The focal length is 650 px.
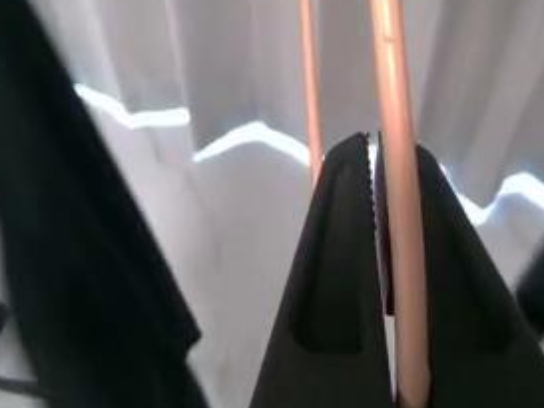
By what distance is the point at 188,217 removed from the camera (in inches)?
51.51

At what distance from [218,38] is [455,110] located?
0.466m

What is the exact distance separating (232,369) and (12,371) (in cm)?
36.9

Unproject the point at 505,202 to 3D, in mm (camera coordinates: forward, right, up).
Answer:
(1298, 484, 4)

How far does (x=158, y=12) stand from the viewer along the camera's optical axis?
1.236 m

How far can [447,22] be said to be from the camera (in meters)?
0.972

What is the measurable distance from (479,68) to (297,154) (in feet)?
1.517

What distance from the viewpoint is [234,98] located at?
137.6cm

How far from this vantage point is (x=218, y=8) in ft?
3.841

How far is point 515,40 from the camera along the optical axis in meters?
0.978

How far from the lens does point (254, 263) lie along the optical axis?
4.104ft

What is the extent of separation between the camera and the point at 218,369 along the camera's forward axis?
1.139 metres

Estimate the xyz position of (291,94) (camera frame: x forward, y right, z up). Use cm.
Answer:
(133.4, 4.5, 22.9)

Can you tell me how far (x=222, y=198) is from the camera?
133.2 cm

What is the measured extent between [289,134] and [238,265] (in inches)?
13.20

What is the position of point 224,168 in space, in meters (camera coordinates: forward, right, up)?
(1.373, -0.097, 0.077)
